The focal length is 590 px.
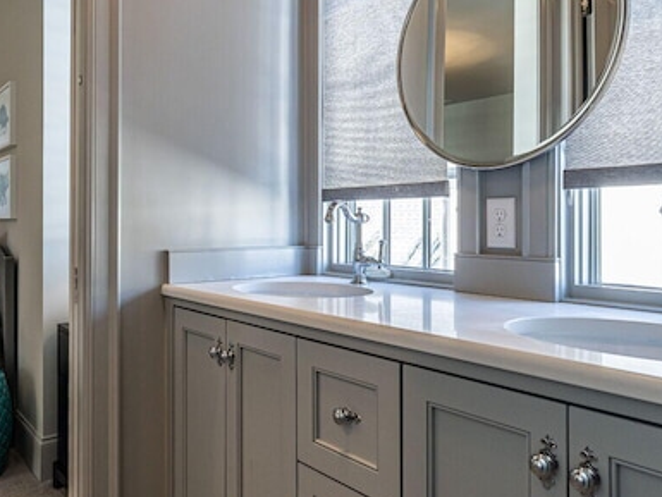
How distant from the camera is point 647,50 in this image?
1.32 meters

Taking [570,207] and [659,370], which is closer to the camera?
[659,370]

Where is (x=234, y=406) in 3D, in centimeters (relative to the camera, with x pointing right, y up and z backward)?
(-24, -38, -144)

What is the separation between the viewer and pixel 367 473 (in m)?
1.11

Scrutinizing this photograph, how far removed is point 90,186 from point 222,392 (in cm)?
66

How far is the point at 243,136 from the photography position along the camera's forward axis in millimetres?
1874

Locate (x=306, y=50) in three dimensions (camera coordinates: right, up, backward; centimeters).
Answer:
(-9, 69, -205)

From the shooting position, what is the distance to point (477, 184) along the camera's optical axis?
159 centimetres

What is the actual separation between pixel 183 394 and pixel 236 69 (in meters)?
1.01

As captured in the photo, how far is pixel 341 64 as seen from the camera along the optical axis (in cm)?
200

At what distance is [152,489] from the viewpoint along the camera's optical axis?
168 centimetres

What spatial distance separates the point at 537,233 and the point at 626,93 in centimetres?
35

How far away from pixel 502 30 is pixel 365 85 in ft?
1.64

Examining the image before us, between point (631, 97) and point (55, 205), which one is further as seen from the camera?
point (55, 205)

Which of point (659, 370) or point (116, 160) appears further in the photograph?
point (116, 160)

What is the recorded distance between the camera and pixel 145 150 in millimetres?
1627

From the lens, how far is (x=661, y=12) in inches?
50.8

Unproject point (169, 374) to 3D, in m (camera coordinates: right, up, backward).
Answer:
(-0.47, -0.36, -1.69)

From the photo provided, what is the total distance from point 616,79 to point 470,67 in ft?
1.23

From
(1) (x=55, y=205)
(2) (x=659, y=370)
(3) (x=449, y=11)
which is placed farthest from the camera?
(1) (x=55, y=205)

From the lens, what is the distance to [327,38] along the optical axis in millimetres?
2038

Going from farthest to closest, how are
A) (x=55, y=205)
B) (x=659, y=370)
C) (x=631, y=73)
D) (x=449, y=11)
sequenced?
(x=55, y=205), (x=449, y=11), (x=631, y=73), (x=659, y=370)

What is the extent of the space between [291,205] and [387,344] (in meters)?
1.06
